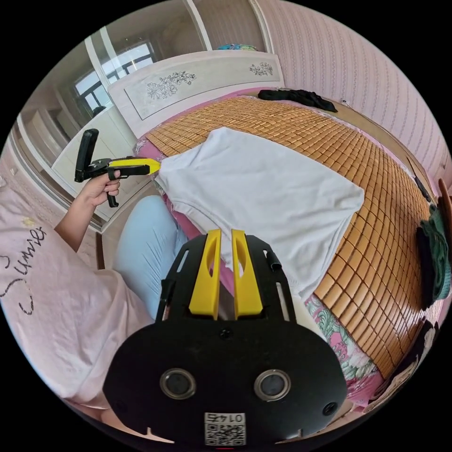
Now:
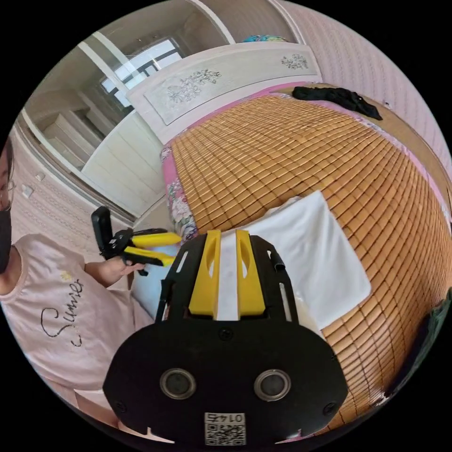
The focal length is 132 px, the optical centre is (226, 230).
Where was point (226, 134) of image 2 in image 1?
[205, 122]
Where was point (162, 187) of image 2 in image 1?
[133, 185]
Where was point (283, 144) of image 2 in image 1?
[257, 125]
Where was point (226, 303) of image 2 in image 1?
[241, 228]
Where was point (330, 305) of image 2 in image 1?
[331, 208]
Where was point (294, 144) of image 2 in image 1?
[266, 124]
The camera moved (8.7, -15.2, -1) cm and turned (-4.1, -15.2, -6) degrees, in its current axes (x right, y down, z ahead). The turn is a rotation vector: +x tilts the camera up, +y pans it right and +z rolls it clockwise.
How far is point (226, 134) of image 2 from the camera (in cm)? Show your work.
Same point in image 1: (205, 122)
Lens distortion: too large to triangulate
Estimated depth ~ 50.6 cm
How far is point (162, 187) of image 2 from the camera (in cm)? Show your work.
Same point in image 1: (133, 185)
Lens distortion: too large to triangulate
Estimated depth ~ 129.1 cm
